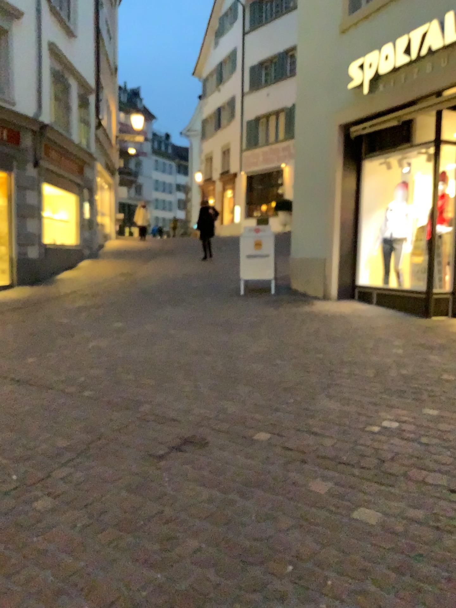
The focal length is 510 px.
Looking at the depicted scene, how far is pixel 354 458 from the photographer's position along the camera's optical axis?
2.55m

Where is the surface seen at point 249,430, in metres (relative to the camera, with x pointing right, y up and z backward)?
(0.13, -0.77, -2.97)

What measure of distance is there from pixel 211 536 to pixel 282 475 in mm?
541

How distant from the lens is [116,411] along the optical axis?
3.42 meters

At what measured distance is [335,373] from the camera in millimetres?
3930

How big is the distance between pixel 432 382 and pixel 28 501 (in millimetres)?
2690

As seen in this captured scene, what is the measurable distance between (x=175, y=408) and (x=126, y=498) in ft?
3.56

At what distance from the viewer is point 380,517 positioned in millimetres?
2045

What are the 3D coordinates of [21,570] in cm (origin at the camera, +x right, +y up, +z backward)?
(-77, -102, -192)

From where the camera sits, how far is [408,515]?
205cm

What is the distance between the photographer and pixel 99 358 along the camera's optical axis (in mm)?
4695

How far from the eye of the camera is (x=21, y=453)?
2.90 meters

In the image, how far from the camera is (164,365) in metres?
4.37

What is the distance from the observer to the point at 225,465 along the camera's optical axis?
2562mm

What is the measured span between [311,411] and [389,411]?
0.47 meters

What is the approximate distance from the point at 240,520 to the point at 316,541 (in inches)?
12.9

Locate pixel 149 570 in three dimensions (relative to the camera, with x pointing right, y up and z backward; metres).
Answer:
(-0.28, -0.98, -1.84)
